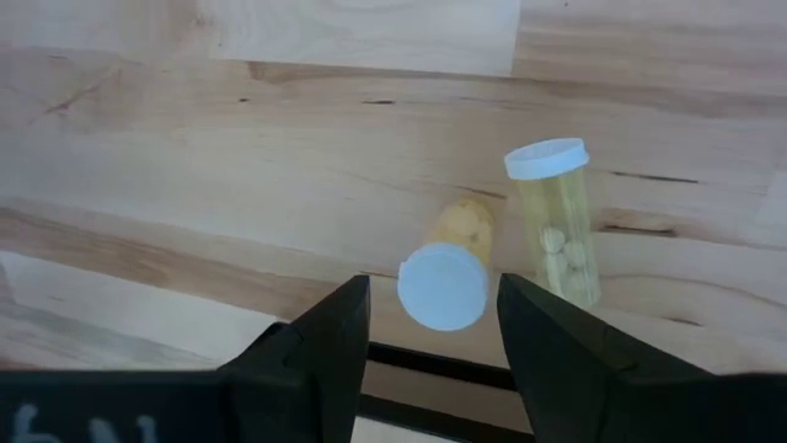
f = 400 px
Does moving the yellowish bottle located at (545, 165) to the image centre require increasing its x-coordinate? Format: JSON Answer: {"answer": "no"}
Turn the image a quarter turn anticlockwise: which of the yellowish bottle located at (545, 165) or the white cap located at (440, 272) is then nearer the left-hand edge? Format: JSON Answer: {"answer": "the yellowish bottle"}
